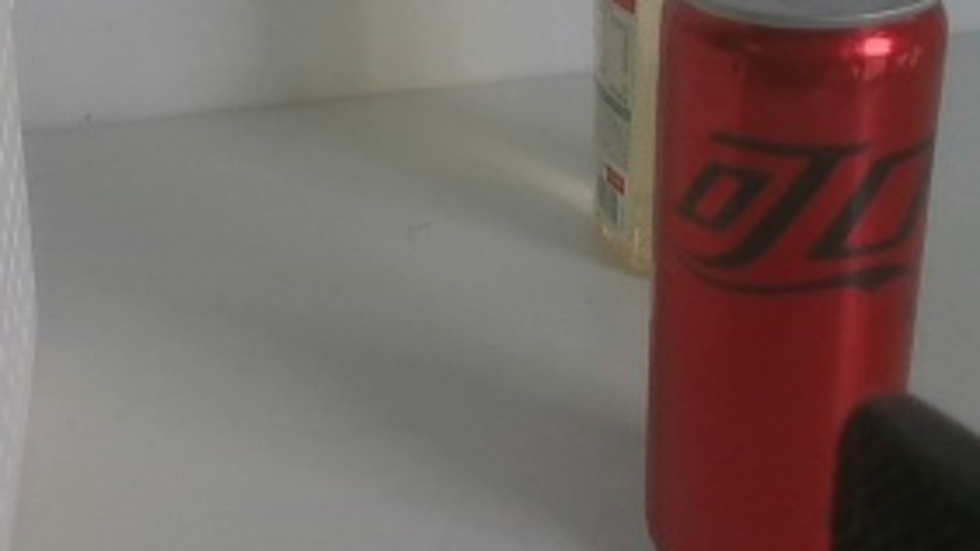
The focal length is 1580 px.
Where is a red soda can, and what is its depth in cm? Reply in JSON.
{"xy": [800, 33], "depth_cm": 29.6}
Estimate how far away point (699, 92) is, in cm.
31.0
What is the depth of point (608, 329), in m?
0.473
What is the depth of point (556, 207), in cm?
54.9
